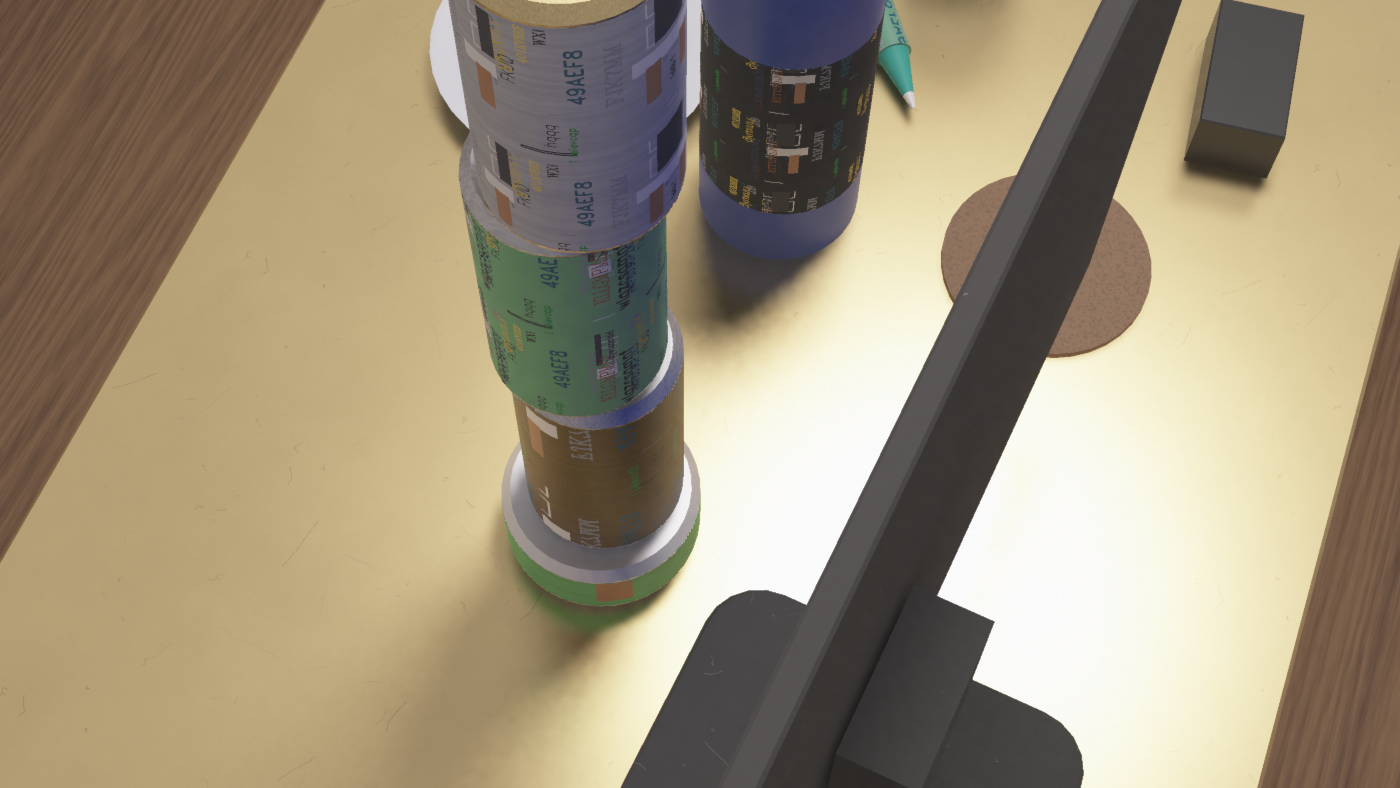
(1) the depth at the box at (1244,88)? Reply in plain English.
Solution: 95.7 cm from the camera.
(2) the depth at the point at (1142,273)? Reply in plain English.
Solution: 94.7 cm from the camera.
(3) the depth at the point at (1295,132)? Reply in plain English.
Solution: 98.8 cm from the camera.
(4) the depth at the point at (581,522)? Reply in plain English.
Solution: 82.3 cm from the camera.
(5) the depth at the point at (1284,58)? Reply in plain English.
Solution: 96.5 cm from the camera.
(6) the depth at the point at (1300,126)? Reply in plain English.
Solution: 99.0 cm from the camera.
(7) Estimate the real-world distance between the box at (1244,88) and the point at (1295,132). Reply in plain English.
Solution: Close to 4.9 cm.
